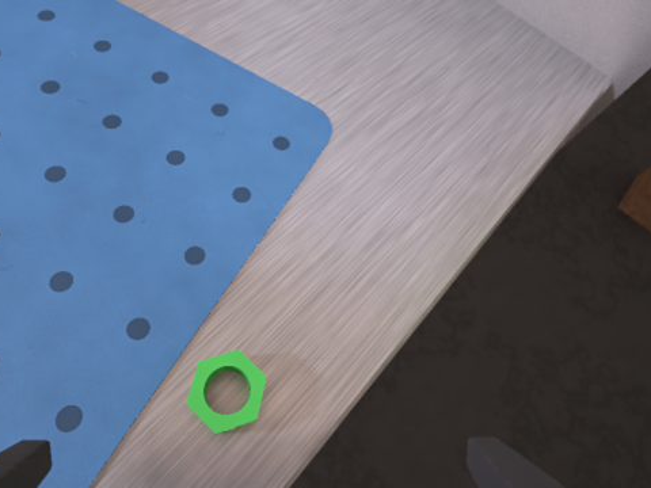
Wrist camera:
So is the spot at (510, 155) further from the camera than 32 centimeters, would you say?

no

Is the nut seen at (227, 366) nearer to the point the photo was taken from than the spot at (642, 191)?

yes

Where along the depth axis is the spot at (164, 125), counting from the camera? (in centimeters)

20.6 centimeters

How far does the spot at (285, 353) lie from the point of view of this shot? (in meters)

0.170 meters

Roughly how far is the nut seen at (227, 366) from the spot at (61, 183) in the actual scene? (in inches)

4.5 inches

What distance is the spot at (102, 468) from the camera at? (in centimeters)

14.1 centimeters

